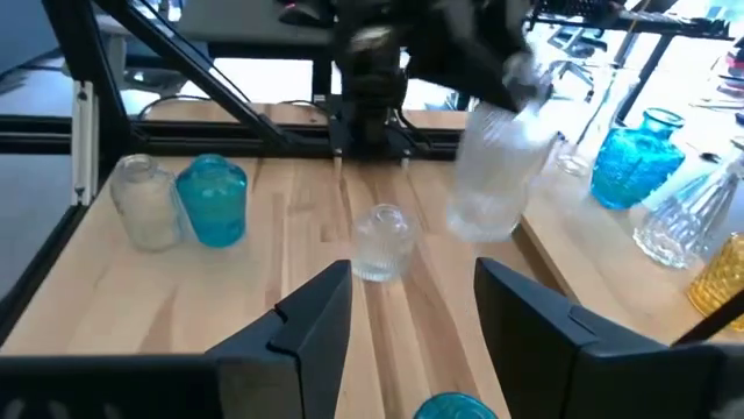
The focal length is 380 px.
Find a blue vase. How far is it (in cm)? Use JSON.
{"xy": [213, 180], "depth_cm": 38.3}
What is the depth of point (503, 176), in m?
0.257
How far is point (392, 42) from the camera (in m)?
0.231
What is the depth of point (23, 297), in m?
0.351
